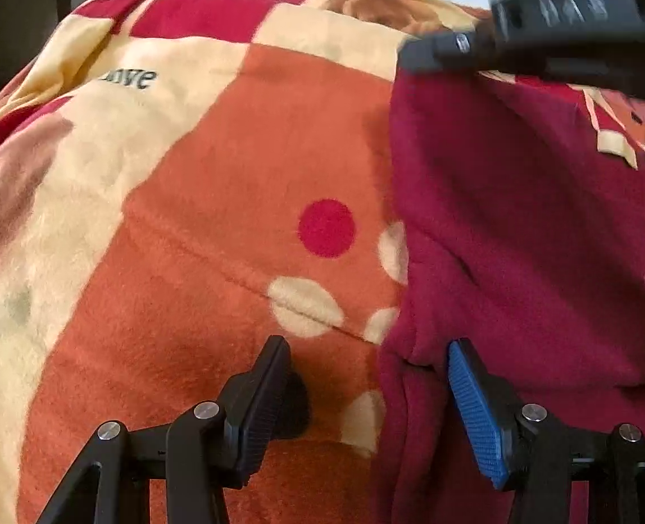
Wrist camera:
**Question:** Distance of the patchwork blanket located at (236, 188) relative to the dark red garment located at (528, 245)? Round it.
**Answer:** 0.14 m

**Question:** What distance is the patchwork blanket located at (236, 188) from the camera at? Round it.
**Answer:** 0.16 m

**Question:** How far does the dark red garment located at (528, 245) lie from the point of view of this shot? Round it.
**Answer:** 0.14 m

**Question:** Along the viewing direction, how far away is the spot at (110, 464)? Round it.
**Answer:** 0.06 m

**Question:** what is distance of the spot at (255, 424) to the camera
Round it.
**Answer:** 0.08 m

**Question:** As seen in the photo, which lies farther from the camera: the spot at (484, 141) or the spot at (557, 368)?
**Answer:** the spot at (484, 141)

